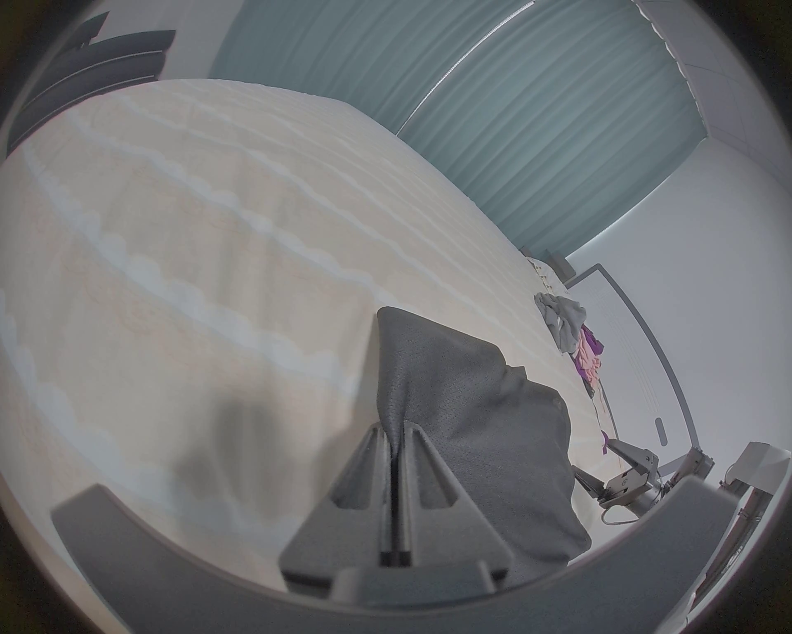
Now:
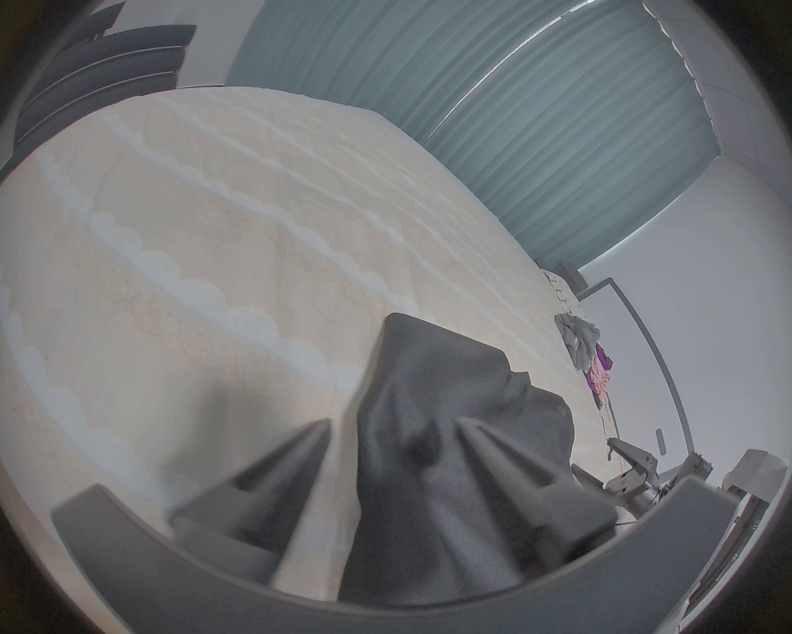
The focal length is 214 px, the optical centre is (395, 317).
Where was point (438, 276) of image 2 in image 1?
[334, 210]
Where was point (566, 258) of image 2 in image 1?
[553, 246]
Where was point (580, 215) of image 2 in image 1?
[564, 200]
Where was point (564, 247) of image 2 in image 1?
[549, 234]
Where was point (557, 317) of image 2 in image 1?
[537, 297]
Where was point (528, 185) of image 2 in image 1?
[508, 171]
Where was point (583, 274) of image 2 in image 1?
[570, 262]
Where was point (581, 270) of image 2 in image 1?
[568, 258]
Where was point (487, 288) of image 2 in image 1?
[423, 240]
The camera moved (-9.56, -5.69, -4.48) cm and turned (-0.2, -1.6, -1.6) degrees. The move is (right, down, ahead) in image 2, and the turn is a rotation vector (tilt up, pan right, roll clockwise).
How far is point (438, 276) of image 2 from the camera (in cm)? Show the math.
Match in image 1: (334, 210)
Lens distortion: too large to triangulate
Depth by eye ~ 22.9 cm
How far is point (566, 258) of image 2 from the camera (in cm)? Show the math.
Match in image 1: (553, 246)
Lens distortion: too large to triangulate
Depth by eye ~ 157.9 cm
